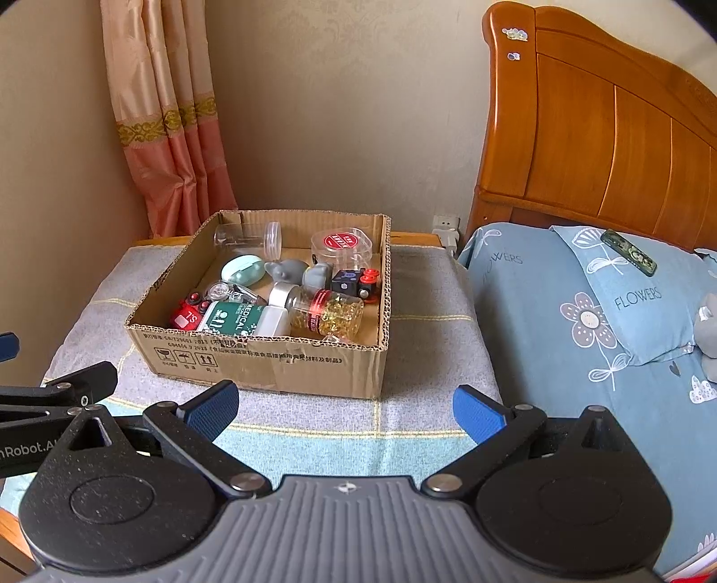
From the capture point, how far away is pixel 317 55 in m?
0.721

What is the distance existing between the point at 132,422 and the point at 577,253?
847 mm

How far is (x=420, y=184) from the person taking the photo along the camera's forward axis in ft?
3.145

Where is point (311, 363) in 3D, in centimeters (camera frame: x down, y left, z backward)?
(4.7, 3.0, -28.0)

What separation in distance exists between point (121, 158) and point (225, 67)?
404mm

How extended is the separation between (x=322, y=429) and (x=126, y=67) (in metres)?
0.772

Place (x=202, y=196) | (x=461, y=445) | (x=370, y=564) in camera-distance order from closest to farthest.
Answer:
(x=370, y=564)
(x=461, y=445)
(x=202, y=196)

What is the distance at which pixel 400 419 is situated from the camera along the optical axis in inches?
11.89

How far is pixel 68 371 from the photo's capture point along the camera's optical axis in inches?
12.30

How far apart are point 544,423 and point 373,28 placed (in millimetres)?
964

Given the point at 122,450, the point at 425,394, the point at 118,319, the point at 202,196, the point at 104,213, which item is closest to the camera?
the point at 122,450

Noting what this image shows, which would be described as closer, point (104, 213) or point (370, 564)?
point (370, 564)

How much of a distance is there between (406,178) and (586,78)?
2.091ft

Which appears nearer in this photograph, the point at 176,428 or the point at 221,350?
the point at 176,428

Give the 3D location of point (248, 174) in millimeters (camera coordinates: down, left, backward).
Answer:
(-431, 316, -981)

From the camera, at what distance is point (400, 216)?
104.6 centimetres

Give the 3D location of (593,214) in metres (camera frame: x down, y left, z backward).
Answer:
(-0.260, -0.681, -0.712)

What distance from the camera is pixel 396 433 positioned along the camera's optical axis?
11.43 inches

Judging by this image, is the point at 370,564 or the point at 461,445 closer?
the point at 370,564

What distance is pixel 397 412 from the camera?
1.010ft

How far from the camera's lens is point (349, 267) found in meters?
0.398

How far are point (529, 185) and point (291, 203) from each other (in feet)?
2.389

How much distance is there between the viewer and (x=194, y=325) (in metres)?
0.325
